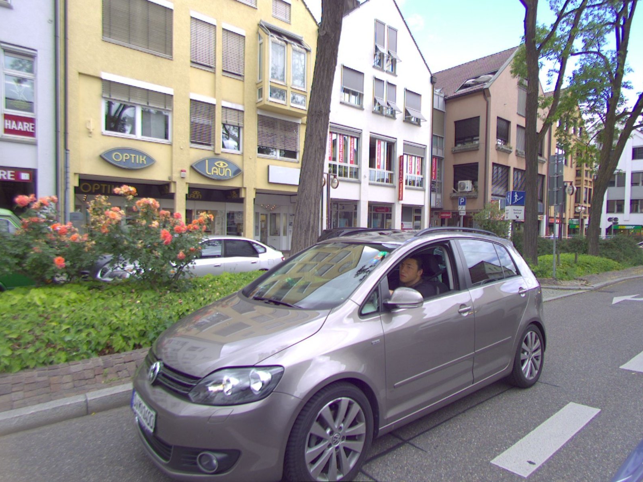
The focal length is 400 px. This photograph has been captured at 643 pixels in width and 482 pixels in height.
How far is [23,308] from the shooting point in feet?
15.1

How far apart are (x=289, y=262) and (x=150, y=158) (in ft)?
46.6

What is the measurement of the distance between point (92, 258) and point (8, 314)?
111 cm

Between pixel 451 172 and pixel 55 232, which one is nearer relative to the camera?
pixel 55 232

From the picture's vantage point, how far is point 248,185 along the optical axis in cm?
1894

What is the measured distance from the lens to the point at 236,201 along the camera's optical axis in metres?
21.3

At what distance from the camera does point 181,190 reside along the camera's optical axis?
17.0m

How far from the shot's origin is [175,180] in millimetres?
16905

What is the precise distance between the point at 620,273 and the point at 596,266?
0.79 meters

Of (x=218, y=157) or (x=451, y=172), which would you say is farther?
(x=451, y=172)

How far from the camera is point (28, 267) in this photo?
17.1ft

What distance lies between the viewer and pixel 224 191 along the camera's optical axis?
67.7ft

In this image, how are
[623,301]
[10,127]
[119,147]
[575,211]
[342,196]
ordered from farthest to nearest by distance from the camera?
1. [575,211]
2. [342,196]
3. [119,147]
4. [10,127]
5. [623,301]

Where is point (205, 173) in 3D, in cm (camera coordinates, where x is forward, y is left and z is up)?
(1756, 501, 282)

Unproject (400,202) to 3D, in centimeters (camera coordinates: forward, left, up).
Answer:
(2572, -518, 240)

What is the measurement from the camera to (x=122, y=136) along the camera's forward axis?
1569 centimetres

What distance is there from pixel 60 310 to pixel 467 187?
28.4m

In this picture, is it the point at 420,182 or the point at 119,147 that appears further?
the point at 420,182

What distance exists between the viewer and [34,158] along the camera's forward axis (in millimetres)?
14006

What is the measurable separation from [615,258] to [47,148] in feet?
72.1

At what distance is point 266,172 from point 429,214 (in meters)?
13.2

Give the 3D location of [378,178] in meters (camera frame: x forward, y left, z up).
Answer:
(26.51, -3.87, 4.00)

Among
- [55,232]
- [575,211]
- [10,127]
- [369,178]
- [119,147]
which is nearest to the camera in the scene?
[55,232]
